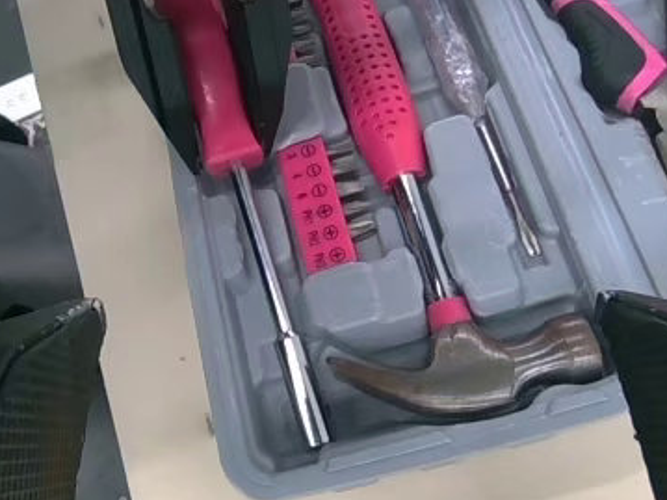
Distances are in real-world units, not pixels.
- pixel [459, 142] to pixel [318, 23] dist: 0.075 metres
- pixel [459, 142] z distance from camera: 0.235 metres
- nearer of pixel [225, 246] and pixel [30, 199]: pixel [225, 246]
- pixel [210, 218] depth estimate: 0.244 metres
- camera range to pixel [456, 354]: 0.208 metres
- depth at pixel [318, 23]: 0.270 metres
